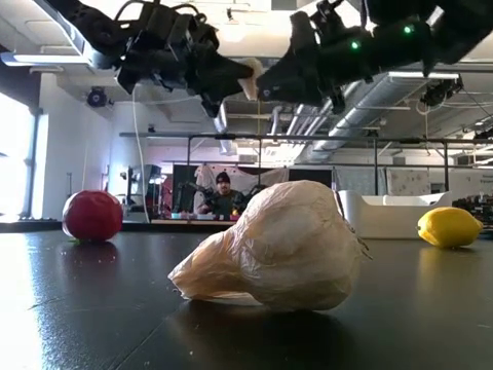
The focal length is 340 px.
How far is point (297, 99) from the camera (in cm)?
48.7
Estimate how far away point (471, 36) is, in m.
0.377
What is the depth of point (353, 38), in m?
0.410
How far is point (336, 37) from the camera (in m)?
0.422
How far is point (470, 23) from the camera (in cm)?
36.5
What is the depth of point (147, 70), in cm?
51.7
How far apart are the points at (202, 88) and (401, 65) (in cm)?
28.7
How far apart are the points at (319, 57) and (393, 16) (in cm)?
12.0
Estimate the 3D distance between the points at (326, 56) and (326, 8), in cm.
5.8
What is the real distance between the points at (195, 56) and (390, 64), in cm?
25.9
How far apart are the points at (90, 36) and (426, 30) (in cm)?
44.2
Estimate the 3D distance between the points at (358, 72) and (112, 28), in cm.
35.4
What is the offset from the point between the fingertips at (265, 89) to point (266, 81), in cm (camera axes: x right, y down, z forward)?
0.0, -0.2, -3.1
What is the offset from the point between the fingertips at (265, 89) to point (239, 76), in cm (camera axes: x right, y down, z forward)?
-3.7, -1.8, -0.3
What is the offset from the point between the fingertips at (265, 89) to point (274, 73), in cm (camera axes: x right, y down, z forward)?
1.0, -1.1, -4.0
